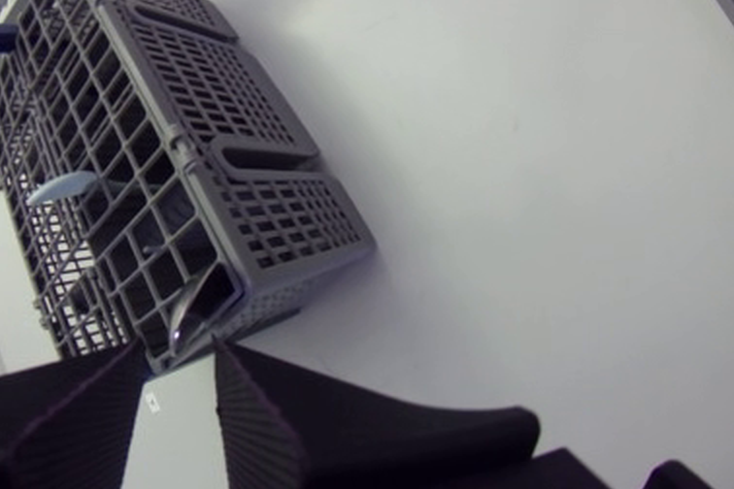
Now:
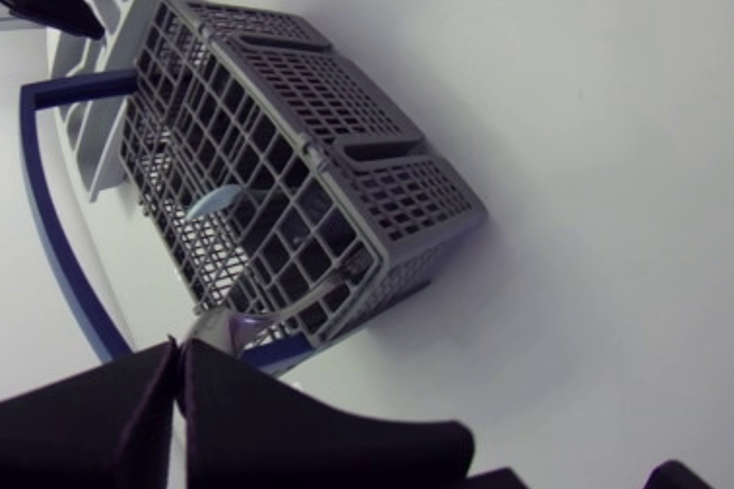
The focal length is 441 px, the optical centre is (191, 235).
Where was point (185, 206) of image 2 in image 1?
[36, 186]
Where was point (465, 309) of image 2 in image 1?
[337, 344]
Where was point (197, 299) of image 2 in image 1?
[38, 292]
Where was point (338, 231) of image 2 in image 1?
[199, 245]
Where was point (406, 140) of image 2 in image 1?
[298, 153]
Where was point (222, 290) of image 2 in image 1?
[66, 285]
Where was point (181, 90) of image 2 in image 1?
[56, 55]
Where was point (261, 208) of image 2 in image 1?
[115, 203]
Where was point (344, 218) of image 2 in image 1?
[205, 231]
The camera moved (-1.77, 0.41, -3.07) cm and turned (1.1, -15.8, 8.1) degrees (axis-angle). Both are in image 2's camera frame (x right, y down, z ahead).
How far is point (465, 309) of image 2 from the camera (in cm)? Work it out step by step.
Same point in image 1: (337, 344)
Lens distortion: too large to triangulate
Estimated depth ≈ 24.3 cm
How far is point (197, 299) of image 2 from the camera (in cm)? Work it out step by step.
Same point in image 1: (38, 292)
Lens distortion: too large to triangulate
Estimated depth ≈ 29.1 cm
